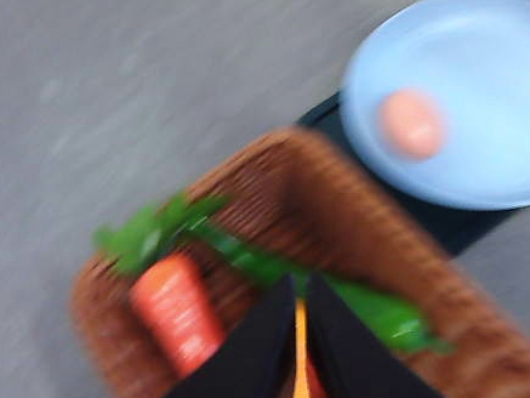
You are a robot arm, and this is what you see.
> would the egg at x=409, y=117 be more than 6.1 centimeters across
No
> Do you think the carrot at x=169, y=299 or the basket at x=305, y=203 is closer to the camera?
The carrot
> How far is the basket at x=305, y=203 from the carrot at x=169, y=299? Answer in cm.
Around 11.9 centimeters
